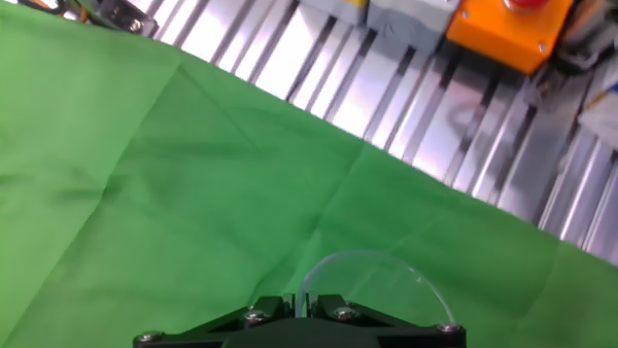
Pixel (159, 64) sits 0.425 meters from the camera.
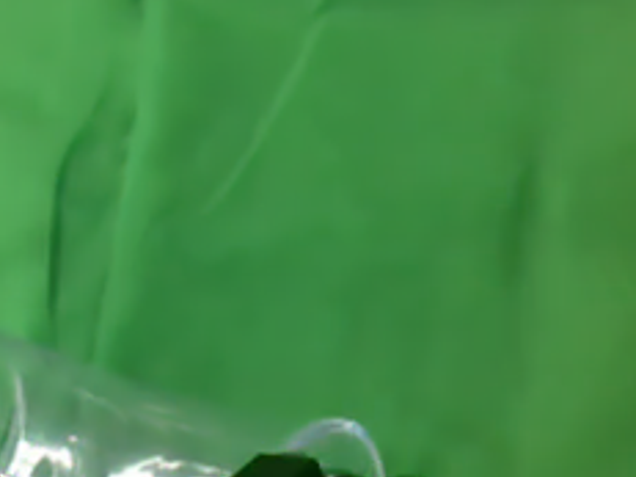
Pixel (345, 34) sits 0.345 meters from the camera.
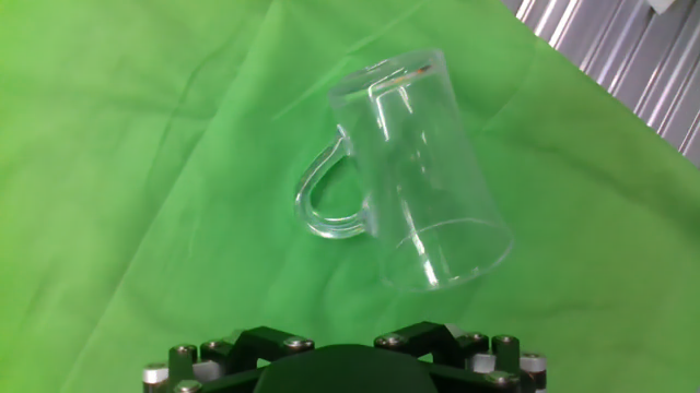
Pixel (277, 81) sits 0.305 meters from the camera.
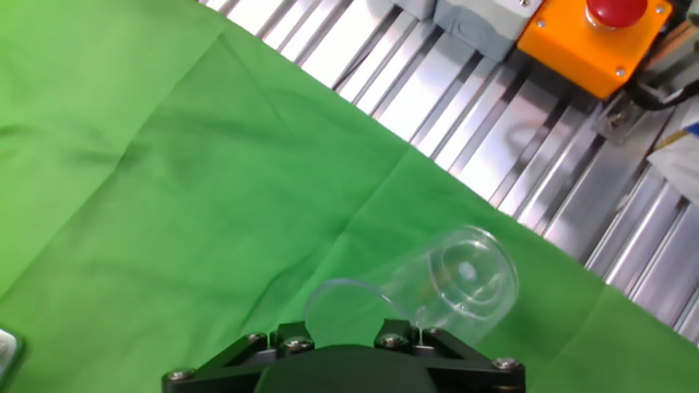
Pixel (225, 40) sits 0.409 meters from the camera.
